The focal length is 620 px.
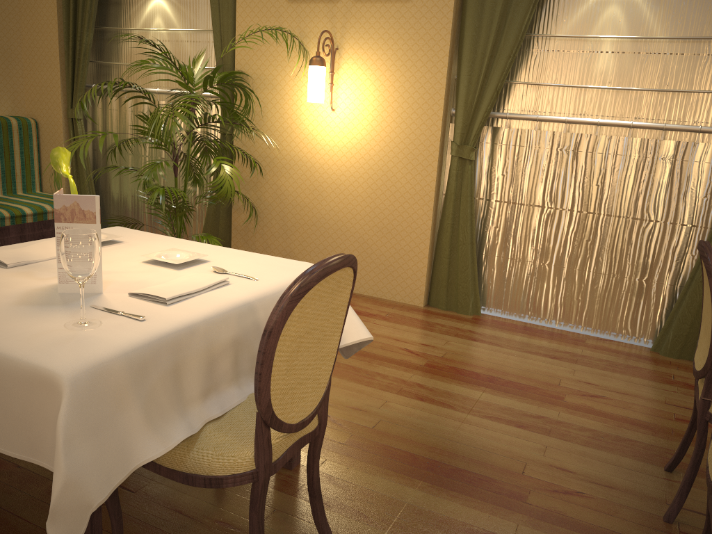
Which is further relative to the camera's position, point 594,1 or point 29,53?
point 29,53

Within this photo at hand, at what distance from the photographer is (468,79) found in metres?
3.88

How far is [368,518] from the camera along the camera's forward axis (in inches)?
80.1

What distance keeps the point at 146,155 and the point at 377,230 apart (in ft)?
7.71

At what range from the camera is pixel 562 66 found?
383 centimetres

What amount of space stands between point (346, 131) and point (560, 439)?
2.55 metres

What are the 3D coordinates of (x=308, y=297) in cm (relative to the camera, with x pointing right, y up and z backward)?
(-11, -7, -144)

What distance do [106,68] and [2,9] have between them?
970 millimetres

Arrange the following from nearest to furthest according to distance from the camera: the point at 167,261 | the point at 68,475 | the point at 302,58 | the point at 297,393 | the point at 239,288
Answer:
the point at 68,475 → the point at 297,393 → the point at 239,288 → the point at 167,261 → the point at 302,58

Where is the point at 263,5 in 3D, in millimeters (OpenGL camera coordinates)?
(-656, 1865, -4392)

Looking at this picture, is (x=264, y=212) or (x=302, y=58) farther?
(x=264, y=212)

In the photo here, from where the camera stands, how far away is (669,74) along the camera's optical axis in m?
3.58

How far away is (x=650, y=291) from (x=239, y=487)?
2.84 metres

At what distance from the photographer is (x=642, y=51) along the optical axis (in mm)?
3622

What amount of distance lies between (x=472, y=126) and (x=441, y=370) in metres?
1.64

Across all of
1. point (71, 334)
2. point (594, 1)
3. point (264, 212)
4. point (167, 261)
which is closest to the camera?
point (71, 334)

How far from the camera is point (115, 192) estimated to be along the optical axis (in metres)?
5.62

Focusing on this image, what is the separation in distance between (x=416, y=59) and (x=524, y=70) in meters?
0.69

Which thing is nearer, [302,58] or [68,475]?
[68,475]

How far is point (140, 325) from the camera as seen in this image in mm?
1508

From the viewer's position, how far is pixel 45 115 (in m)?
5.57

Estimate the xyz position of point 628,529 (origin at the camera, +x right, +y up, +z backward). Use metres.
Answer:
(0.92, -0.88, -2.07)

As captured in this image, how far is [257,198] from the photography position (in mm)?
4735
